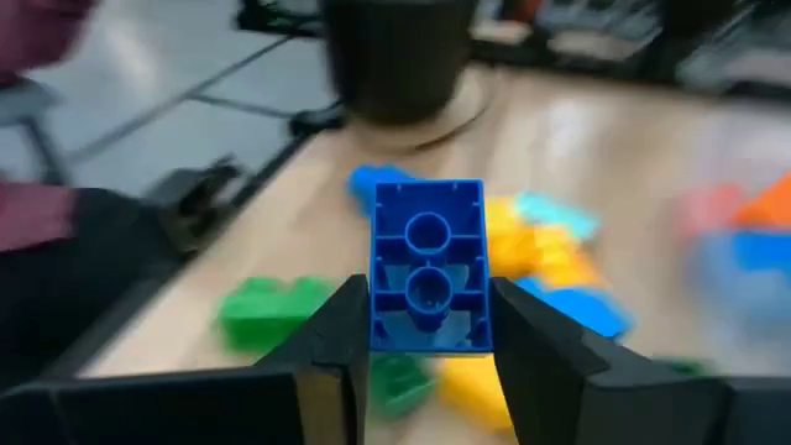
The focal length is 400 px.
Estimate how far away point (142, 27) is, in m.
2.983
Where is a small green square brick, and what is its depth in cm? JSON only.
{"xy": [265, 309], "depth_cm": 21.9}
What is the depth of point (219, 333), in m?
0.243
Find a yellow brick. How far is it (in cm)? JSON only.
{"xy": [467, 381], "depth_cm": 19.8}
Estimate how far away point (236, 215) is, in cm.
32.2
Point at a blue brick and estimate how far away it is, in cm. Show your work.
Position in the image: (429, 263)
Endpoints: (431, 181), (431, 351)
Span in pixels = 351 - 181 = 170 px
Actual span ~ 4.3 cm
Depth = focal length * actual span / span in pixels = 400 * 4.3 / 170 = 10.1 cm
